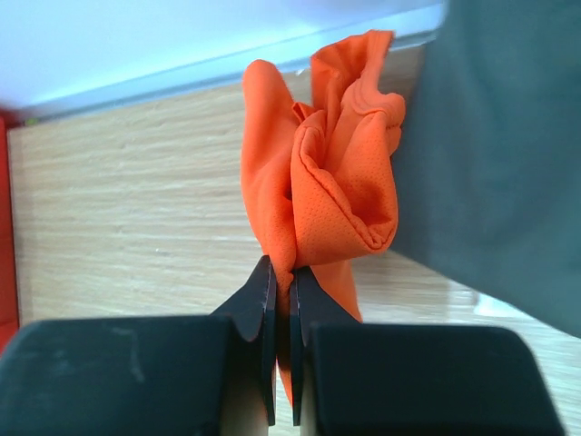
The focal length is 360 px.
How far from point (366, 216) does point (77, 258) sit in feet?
1.737

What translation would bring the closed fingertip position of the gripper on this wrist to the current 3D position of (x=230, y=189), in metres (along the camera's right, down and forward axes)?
(-0.067, -0.050, 0.253)

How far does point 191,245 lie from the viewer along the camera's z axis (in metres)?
0.433

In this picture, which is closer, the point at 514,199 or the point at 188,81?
the point at 514,199

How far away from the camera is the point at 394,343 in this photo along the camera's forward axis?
0.109ft

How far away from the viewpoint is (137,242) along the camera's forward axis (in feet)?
1.558

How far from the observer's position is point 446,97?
0.896 ft

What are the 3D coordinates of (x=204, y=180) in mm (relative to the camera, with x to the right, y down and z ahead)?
(-102, -44, 417)

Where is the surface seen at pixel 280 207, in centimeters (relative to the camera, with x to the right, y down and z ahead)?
(-0.4, -0.4, 13.2)

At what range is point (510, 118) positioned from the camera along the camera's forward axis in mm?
245

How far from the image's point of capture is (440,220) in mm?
284

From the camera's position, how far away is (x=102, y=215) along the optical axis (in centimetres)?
50.2

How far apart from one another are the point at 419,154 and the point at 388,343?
0.281m

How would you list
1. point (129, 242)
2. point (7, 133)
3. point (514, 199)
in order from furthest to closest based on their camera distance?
1. point (7, 133)
2. point (129, 242)
3. point (514, 199)

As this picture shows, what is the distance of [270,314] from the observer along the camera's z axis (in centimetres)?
8.2

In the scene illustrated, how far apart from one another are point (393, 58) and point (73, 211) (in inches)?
19.21

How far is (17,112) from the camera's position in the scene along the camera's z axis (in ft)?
1.908

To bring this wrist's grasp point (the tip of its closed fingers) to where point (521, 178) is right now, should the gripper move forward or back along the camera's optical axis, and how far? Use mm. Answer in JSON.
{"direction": "forward", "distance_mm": 93}

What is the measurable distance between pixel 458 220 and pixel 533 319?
0.103 m

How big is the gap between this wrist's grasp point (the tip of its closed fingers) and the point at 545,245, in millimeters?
193

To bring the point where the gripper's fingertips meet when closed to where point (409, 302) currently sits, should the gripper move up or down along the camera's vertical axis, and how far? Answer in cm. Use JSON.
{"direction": "down", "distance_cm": 6.0}

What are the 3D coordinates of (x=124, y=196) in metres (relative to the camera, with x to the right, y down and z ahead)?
(-0.226, -0.028, 0.479)

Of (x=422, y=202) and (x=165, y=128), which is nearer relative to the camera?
(x=422, y=202)

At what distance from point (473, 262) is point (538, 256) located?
0.044 metres

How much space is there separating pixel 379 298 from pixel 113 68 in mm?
413

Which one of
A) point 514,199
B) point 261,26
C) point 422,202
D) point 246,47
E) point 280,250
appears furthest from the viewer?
point 246,47

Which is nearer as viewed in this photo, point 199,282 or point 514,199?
point 514,199
